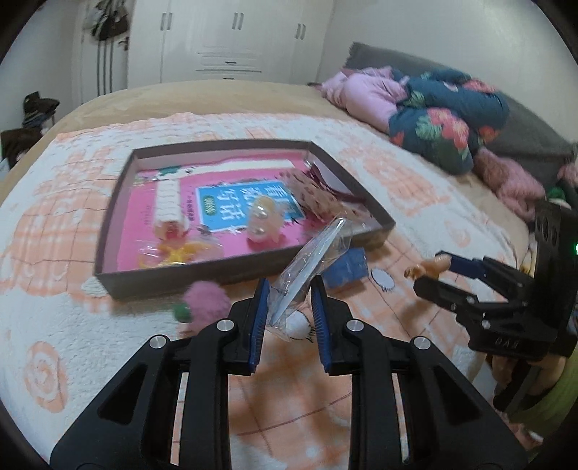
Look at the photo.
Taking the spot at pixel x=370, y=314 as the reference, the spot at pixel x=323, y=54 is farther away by 208.6 cm.
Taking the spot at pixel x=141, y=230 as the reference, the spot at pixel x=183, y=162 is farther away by 10.3 cm.
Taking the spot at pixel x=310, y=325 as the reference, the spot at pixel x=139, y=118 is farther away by 30.4 cm.
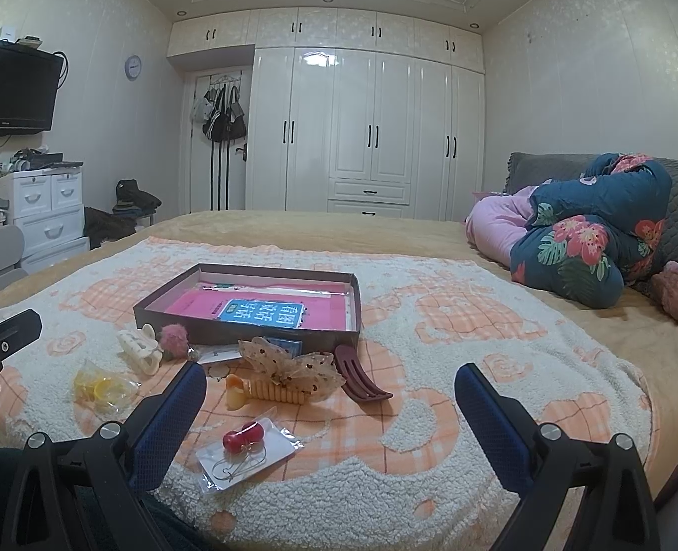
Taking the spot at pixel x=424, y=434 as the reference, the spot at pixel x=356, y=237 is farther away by 94.0 cm.
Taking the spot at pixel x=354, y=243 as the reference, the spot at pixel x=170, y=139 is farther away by 182.1 cm.
